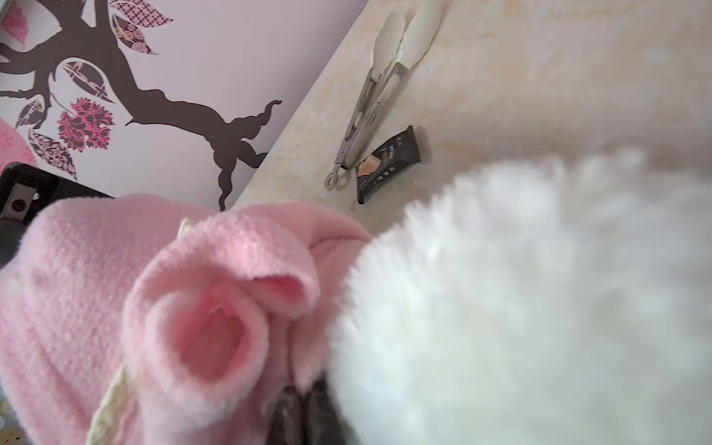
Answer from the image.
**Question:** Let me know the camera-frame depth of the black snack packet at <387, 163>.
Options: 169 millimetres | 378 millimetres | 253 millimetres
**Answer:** 378 millimetres

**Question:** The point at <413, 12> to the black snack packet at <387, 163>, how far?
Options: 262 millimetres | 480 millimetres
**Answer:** 262 millimetres

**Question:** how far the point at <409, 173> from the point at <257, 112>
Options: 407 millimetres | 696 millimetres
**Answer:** 407 millimetres

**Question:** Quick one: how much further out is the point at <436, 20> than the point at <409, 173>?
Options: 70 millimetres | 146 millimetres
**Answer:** 70 millimetres

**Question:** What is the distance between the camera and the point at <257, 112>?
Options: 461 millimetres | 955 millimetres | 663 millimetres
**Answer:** 663 millimetres

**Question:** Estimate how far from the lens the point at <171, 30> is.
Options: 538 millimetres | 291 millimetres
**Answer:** 538 millimetres

